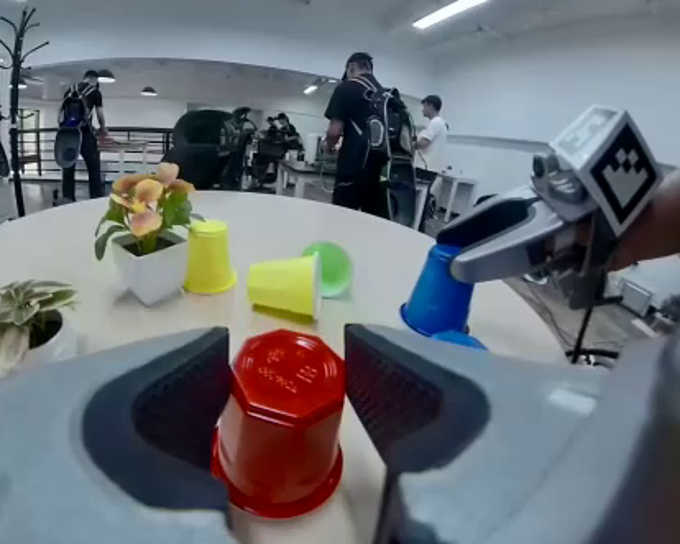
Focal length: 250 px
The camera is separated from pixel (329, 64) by 3.20 m.
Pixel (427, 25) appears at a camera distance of 2.40 m.
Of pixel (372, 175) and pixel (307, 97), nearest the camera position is pixel (372, 175).
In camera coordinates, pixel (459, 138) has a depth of 3.99 m.
